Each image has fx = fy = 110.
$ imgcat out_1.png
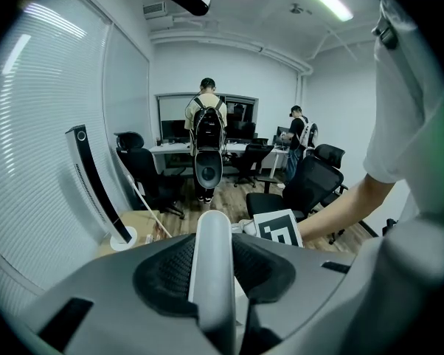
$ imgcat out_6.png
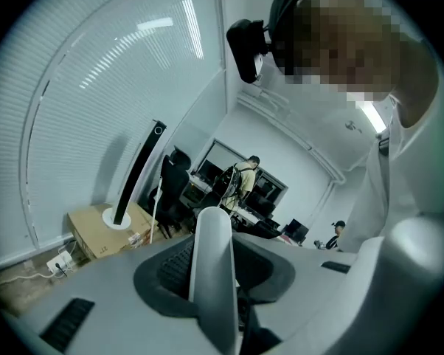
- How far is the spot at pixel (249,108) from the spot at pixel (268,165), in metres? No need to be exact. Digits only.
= 1.5
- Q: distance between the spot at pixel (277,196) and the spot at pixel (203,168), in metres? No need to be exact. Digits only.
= 2.0
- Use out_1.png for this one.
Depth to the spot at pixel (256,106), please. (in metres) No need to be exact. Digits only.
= 2.2
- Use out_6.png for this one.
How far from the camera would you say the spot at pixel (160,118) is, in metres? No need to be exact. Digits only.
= 0.9
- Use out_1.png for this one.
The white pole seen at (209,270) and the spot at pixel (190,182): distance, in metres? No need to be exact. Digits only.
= 2.3
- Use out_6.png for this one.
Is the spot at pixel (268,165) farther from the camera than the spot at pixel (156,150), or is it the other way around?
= spot at pixel (268,165)
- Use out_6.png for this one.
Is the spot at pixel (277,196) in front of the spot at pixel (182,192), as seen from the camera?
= No
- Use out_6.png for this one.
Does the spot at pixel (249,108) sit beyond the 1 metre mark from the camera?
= Yes
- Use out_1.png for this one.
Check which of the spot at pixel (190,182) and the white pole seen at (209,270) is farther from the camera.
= spot at pixel (190,182)
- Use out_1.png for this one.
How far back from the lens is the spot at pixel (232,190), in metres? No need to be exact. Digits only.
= 2.1
